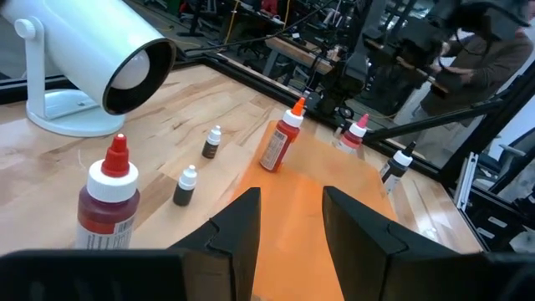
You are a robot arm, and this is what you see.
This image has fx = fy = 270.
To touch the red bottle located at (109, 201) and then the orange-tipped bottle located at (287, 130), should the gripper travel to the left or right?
right
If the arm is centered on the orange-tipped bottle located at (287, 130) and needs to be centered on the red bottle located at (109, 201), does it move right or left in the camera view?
left
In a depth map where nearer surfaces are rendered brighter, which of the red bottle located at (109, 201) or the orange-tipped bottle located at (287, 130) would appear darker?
the orange-tipped bottle
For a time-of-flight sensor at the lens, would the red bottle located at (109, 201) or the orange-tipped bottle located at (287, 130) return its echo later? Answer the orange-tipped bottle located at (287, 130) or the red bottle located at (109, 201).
the orange-tipped bottle
